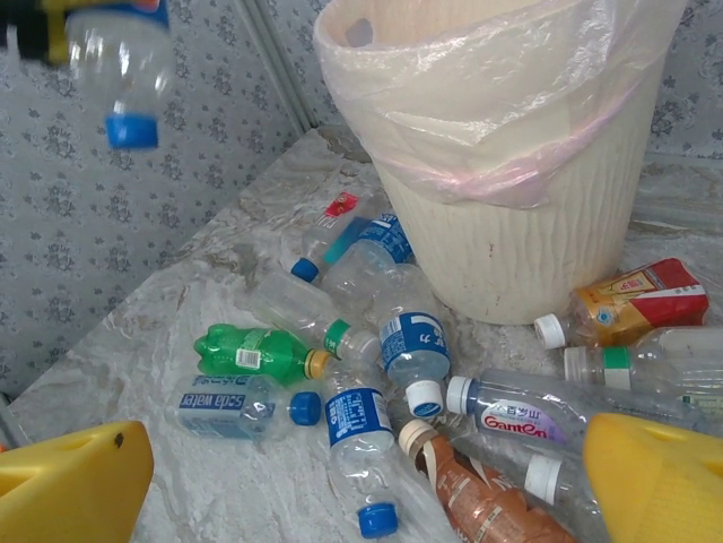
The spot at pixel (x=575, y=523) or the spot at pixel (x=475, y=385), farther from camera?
The spot at pixel (x=475, y=385) is further away.
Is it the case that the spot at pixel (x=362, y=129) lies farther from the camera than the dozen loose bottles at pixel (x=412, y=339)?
no
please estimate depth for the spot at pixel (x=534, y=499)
Roughly 0.310 m.
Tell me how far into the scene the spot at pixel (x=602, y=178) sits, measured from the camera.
The depth is 0.318 m.
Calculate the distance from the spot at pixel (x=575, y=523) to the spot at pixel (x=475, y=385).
Straight line: 0.119 m.
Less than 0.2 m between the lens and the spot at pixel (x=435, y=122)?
no
